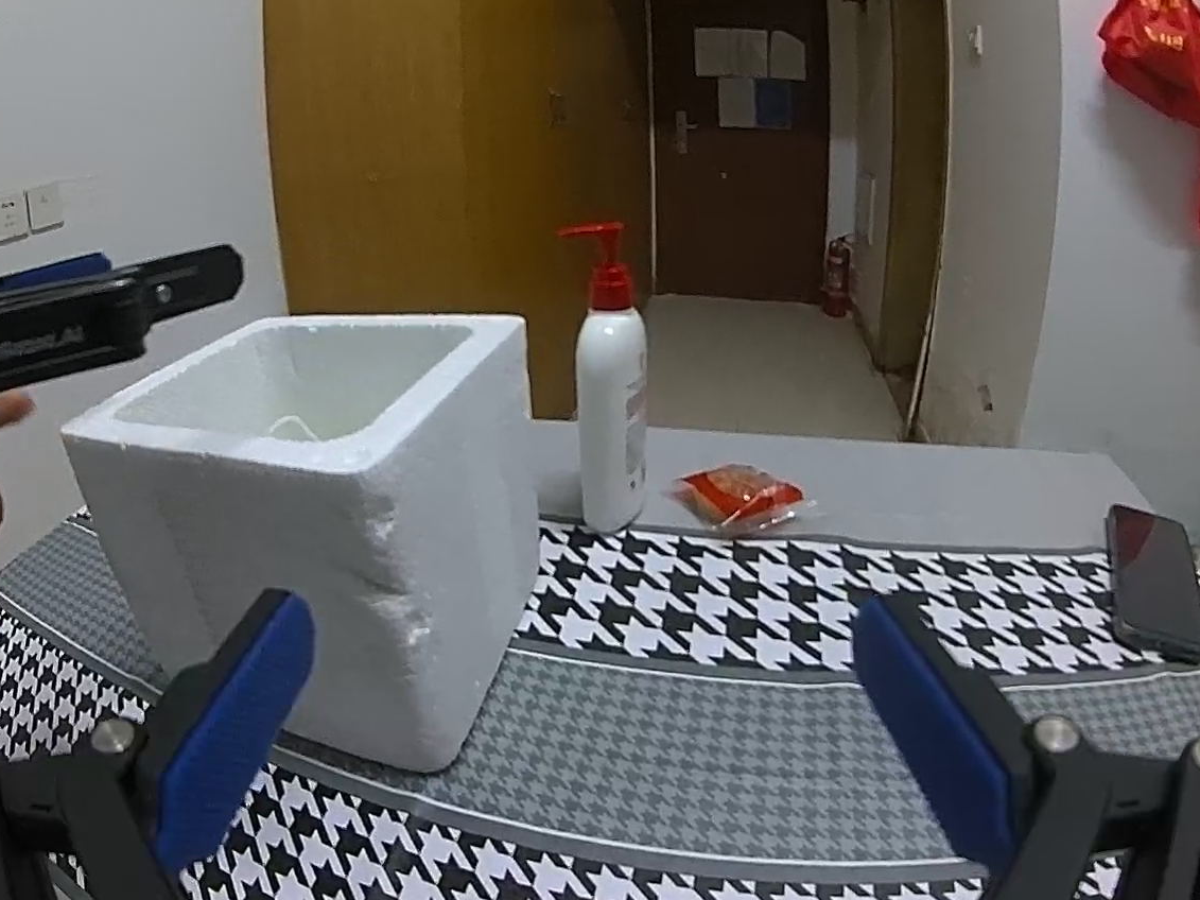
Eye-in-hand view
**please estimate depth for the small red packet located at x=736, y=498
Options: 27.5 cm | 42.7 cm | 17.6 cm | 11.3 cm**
42.7 cm

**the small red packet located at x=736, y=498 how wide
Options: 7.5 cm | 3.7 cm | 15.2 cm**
7.5 cm

